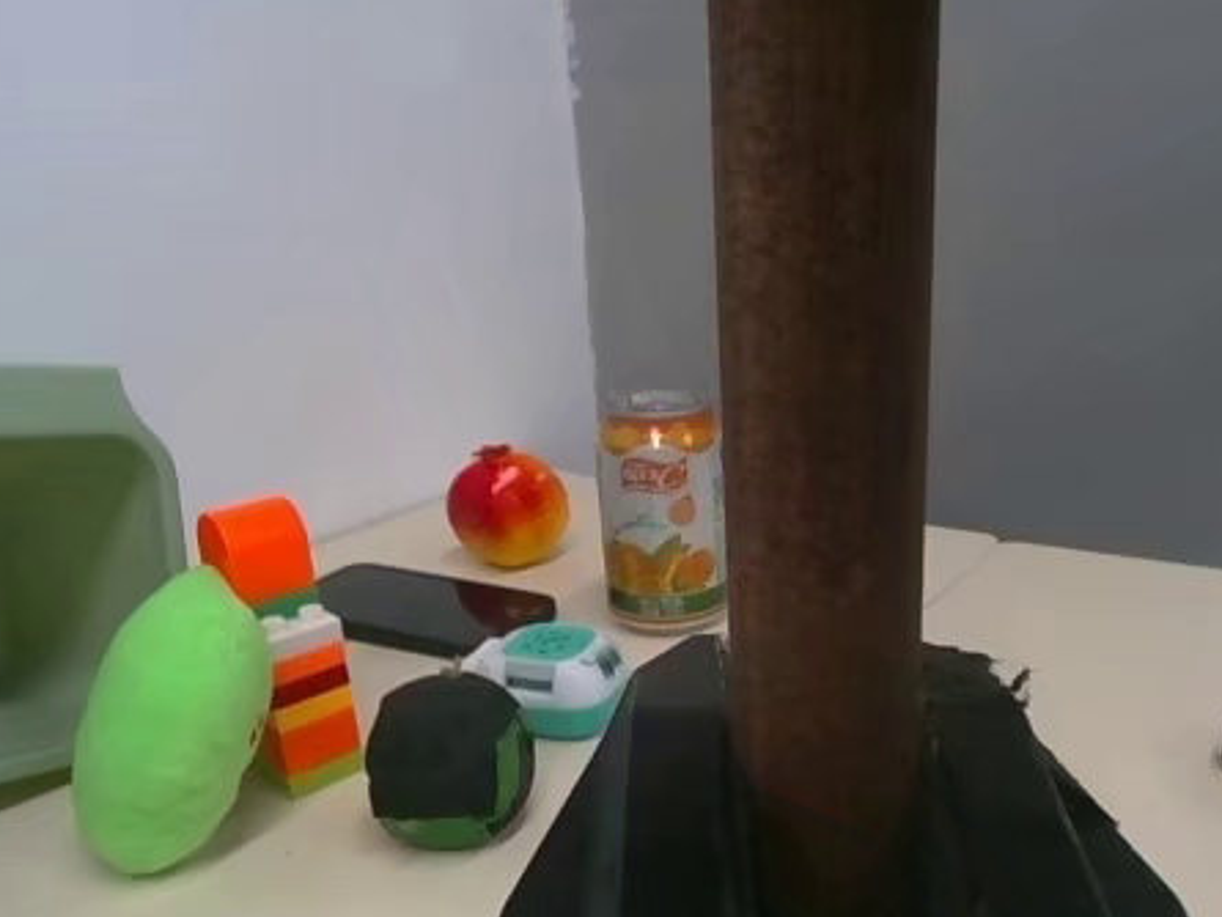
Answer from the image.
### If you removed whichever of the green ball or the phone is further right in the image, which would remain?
the green ball

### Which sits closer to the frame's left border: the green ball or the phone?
the green ball

